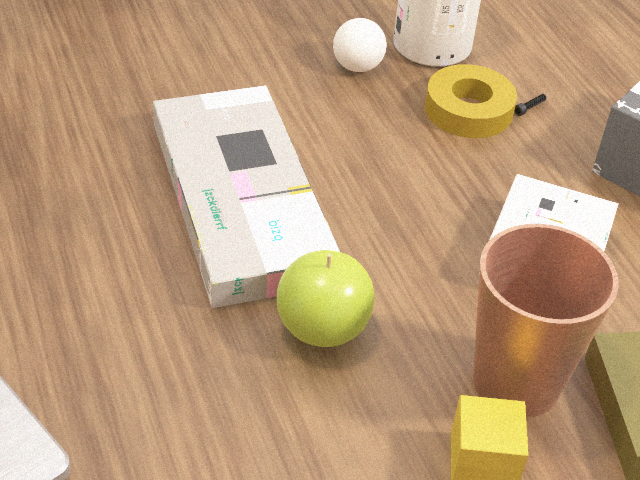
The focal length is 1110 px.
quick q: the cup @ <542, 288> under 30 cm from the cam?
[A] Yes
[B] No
B
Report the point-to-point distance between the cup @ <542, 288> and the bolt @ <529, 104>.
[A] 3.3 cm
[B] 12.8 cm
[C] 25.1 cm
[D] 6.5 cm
C
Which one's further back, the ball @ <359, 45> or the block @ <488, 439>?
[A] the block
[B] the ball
B
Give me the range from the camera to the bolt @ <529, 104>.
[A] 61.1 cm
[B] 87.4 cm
B
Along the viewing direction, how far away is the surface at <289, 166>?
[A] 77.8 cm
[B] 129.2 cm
A
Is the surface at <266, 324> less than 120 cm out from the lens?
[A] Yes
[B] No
A
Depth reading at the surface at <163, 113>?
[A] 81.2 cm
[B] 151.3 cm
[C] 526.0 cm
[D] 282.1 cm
A
